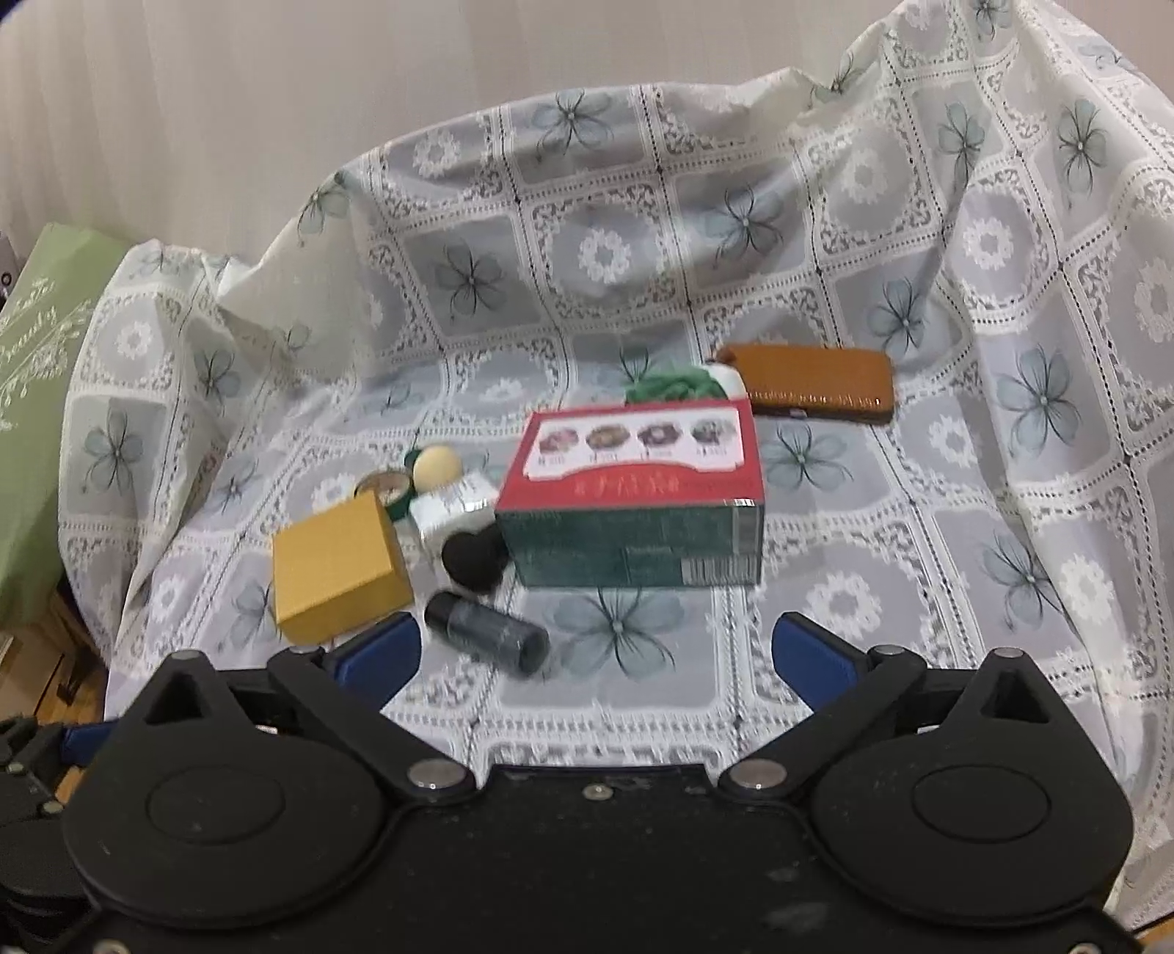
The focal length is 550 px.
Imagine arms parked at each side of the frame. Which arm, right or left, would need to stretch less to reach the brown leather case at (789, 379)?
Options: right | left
right
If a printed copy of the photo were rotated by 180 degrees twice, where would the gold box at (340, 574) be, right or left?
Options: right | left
left
